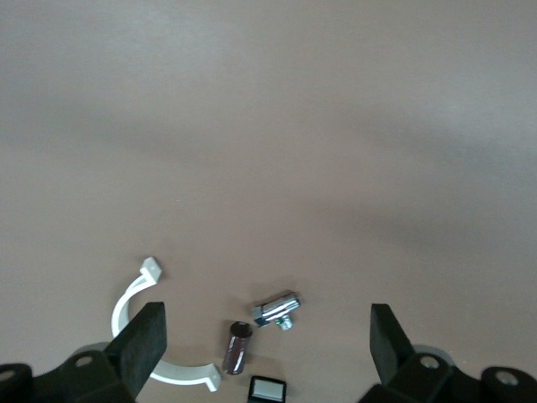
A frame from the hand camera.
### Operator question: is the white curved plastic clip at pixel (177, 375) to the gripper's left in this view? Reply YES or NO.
YES

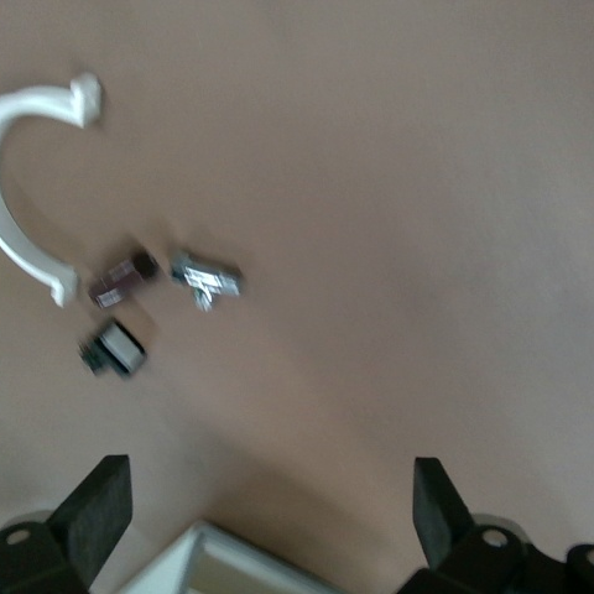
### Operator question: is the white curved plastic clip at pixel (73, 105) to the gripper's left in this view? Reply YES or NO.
YES

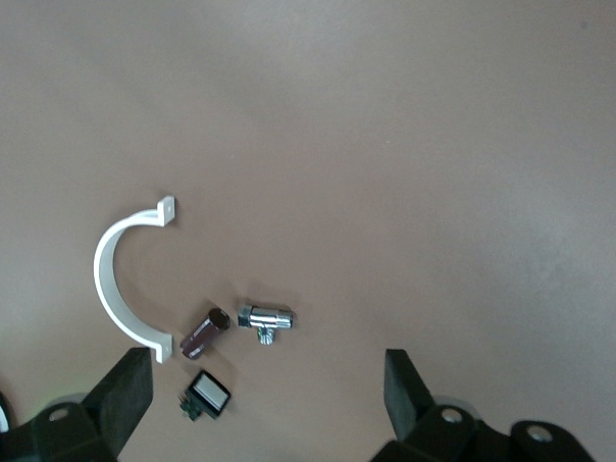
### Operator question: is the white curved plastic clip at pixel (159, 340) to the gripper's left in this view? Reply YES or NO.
YES

